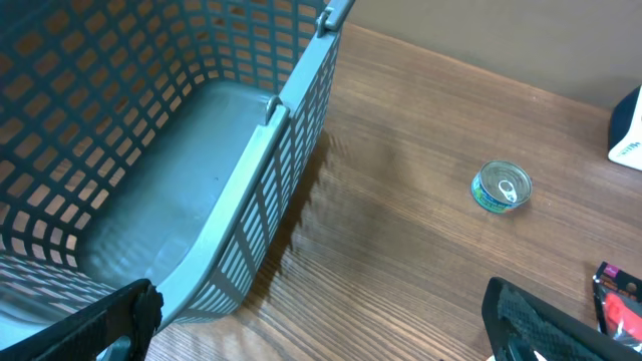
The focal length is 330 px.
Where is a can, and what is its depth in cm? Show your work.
Pixel: (503, 186)
Opposite edges: (482, 206), (520, 168)
Size in the image = √((520 − 482)² + (206 − 168)²) = 54 px
Actual size ≈ 8.2 cm
Distance = focal length × actual size / size in the image = 330 × 8.2 / 54 = 50.1 cm
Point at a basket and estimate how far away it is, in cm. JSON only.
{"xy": [166, 93], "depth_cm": 49.2}
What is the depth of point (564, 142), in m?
0.550
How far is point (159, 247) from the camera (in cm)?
41.9
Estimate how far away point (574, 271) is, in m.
0.438
